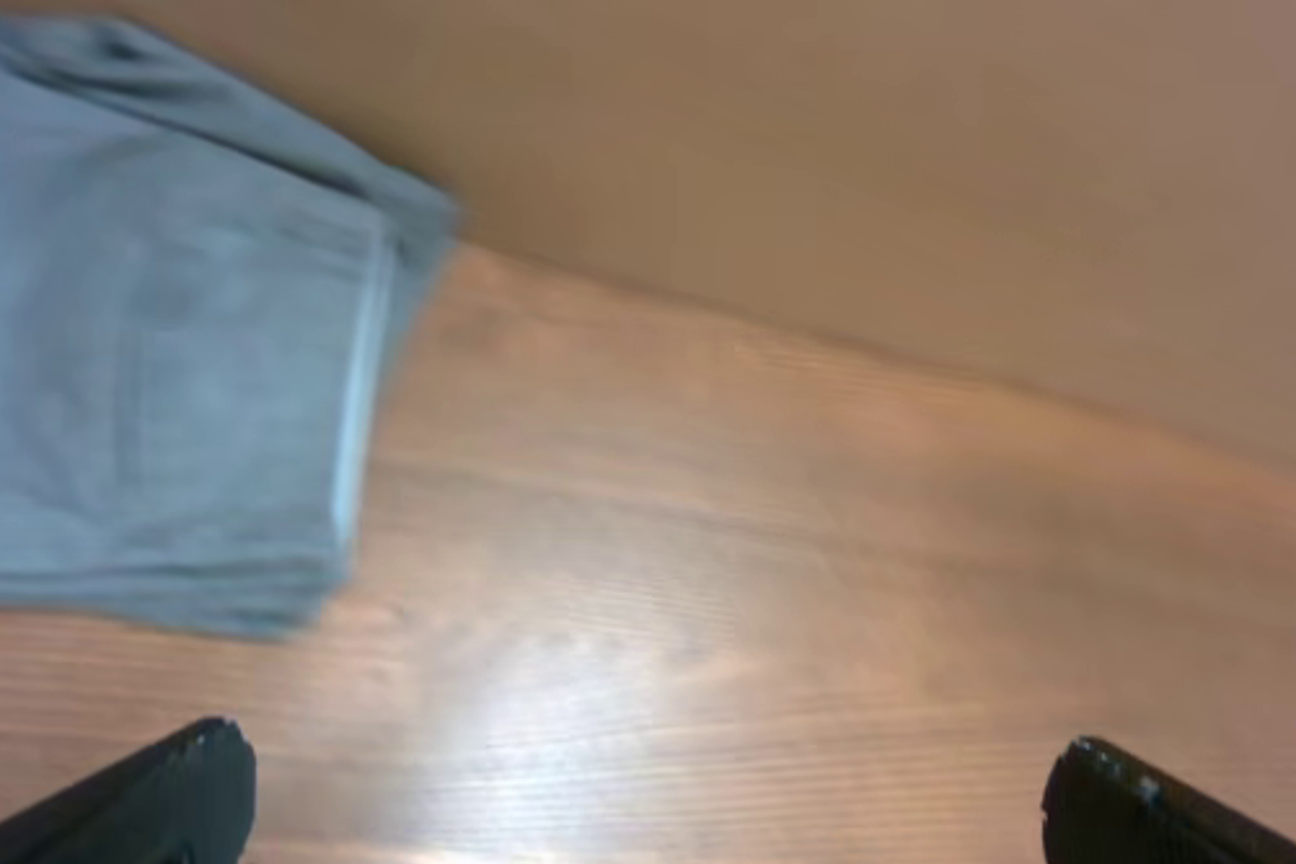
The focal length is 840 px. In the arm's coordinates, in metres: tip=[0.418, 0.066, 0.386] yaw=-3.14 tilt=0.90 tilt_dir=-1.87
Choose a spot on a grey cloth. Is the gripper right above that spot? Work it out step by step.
Grey cloth: at (130, 259)
Spot straight below the gripper: (386, 801)
Error right in the image ~ -0.162 m
Error up in the image ~ 0.248 m
Image right, in the arm's axes = (cos(yaw), sin(yaw)) = (cos(-3.14), sin(-3.14)) = (-1.000, -0.002)
Image up, in the arm's axes = (-sin(yaw), cos(yaw)) = (0.002, -1.000)
Move = error right * image right + error up * image up = -0.162 * (-1.000, -0.002) + 0.248 * (0.002, -1.000) = (0.162, -0.248) m
Goal = tip + move = (0.418, 0.066) + (0.162, -0.248) = (0.580, -0.182) m
Distance to move = sqrt(0.162**2 + (-0.248)**2) = 0.296 m
Lined up (within 0.02 m)? 0.296 >= 0.02, so no
